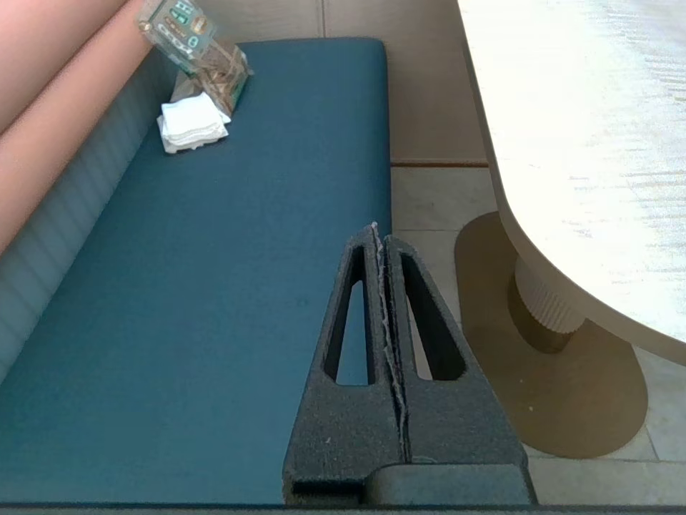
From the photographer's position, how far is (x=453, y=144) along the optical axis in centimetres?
176.3

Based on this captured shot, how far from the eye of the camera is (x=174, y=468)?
22.47 inches

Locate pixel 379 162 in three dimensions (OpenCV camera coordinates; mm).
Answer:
(75, -201, 984)

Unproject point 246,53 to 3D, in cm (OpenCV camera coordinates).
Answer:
(-28.2, -59.9, 136.1)

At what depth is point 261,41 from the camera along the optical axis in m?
1.455

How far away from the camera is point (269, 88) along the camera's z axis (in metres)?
1.209

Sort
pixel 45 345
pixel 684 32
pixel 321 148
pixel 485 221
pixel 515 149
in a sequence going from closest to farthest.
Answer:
pixel 515 149 → pixel 684 32 → pixel 45 345 → pixel 321 148 → pixel 485 221

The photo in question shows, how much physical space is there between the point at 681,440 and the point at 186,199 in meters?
1.215

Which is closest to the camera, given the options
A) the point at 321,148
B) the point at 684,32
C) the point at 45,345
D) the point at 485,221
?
the point at 684,32

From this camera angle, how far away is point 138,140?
1058 mm

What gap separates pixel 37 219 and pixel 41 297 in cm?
13.3

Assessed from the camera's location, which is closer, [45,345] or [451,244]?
[45,345]

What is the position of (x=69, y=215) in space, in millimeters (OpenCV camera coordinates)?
(-504, -77, 844)

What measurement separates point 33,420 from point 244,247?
15.84 inches

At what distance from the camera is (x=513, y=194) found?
1.287 feet

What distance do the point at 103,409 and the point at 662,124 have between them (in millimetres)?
748

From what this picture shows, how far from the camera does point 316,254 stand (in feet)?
2.645

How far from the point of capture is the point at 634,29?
1.976ft

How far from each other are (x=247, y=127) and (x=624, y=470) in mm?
1145

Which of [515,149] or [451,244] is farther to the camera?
[451,244]

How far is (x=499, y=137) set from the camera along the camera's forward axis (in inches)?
17.71

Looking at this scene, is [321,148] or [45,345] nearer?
[45,345]

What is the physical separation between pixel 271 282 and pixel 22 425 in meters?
0.403
